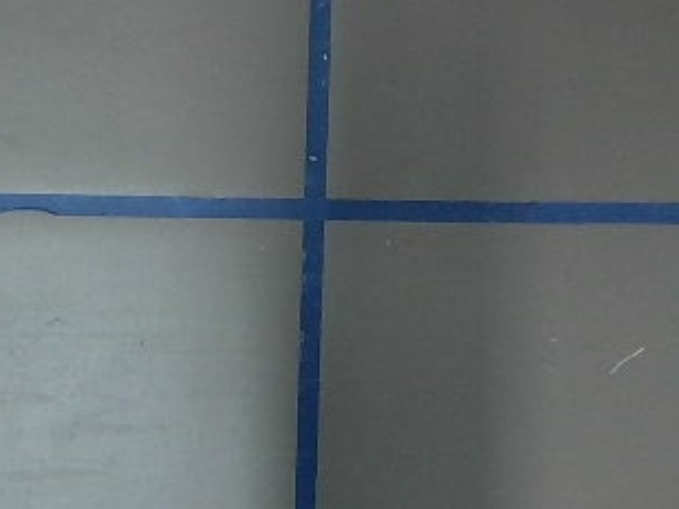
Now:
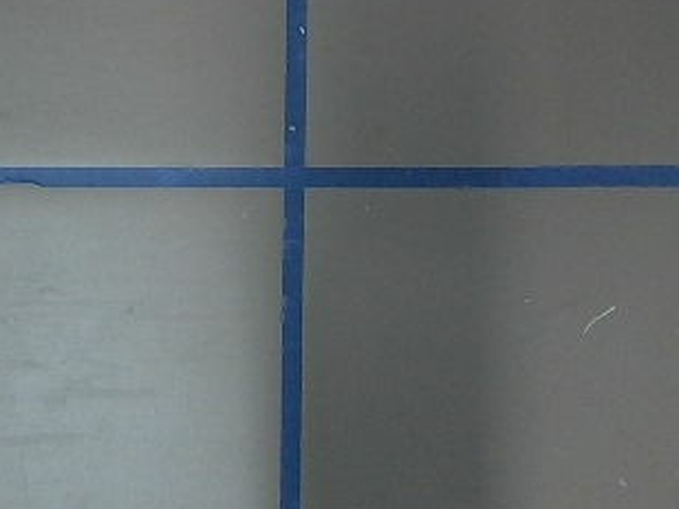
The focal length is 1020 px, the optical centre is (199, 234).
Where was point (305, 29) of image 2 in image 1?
[328, 56]
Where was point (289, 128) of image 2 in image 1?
[310, 159]
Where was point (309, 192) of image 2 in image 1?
[329, 225]
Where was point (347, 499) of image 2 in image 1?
out of view
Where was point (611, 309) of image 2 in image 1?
[640, 350]
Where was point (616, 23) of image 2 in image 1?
[651, 54]
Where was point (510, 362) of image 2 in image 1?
[534, 403]
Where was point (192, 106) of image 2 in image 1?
[210, 134]
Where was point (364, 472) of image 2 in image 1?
out of view
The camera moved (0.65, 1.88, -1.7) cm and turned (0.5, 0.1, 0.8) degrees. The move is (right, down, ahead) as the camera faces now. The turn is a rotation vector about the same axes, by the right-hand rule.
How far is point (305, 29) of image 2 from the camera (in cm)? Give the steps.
Match in image 1: (328, 56)
Lens distortion: small
Without the rotation = (328, 56) rotated by (-0.5, -0.1, -0.8) degrees = (324, 63)
Disparity in y = 63 - 29 = 34 px
Pixels from centre = 63 - 234 = -171 px
Depth = (focal length × move down - pixels from centre × move ahead) / disparity = (1020 × 1.88 - (-171) × (-1.7)) / 34 = (1917.6 - 290.7) / 34 = 1626.9 / 34 = 47.9 cm
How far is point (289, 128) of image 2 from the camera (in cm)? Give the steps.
Match in image 1: (310, 159)
Lens distortion: small
Without the rotation = (310, 159) rotated by (-0.5, -0.1, -0.8) degrees = (307, 166)
Disparity in y = 166 - 128 = 38 px
Pixels from centre = 166 - 234 = -68 px
Depth = (focal length × move down - pixels from centre × move ahead) / disparity = (1020 × 1.88 - (-68) × (-1.7)) / 38 = (1917.6 - 115.6) / 38 = 1802 / 38 = 47.4 cm
